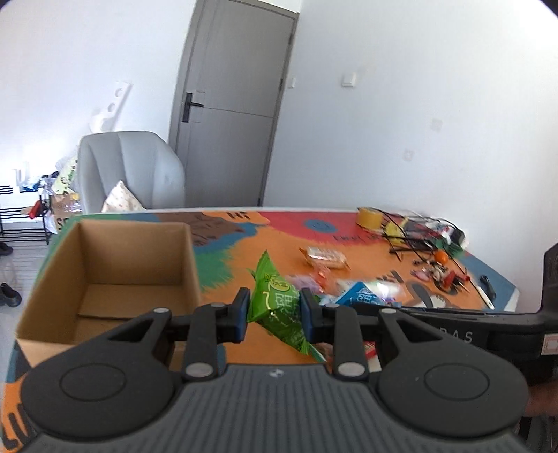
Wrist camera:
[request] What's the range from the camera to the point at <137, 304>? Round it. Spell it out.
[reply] Twenty-nine centimetres.
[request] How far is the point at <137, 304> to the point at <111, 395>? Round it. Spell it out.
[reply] Twenty-nine centimetres.
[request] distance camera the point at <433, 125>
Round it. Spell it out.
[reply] Eighty-eight centimetres.
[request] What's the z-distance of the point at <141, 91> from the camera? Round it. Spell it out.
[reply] One hundred forty-nine centimetres.
